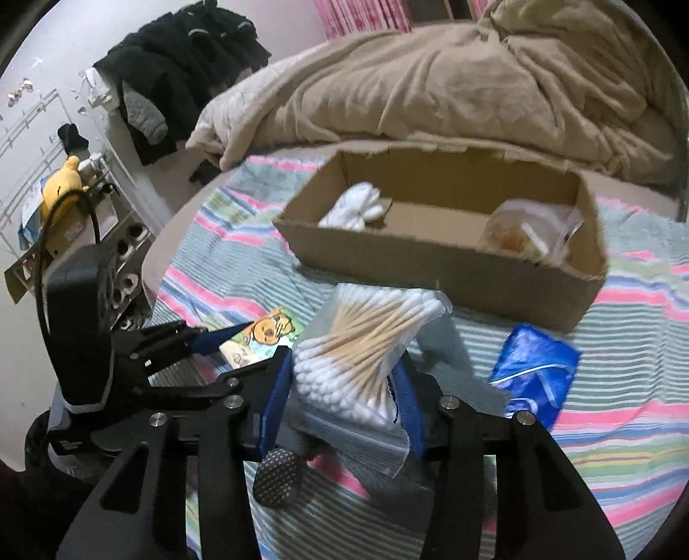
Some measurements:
- the surface at column 172, row 206 vs the surface at column 215, row 247 closest: surface at column 215, row 247
- nearer to lens (the surface at column 441, row 121 / the surface at column 256, row 146): surface at column 441, row 121
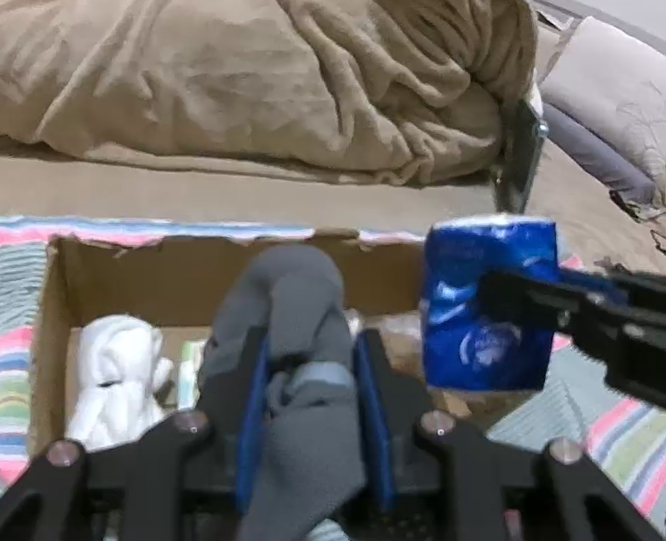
- the surface at column 566, row 387 vs the surface at column 21, row 398 closest: surface at column 21, row 398
- nearer to lens (the surface at column 271, row 164 / the surface at column 116, row 141): surface at column 116, row 141
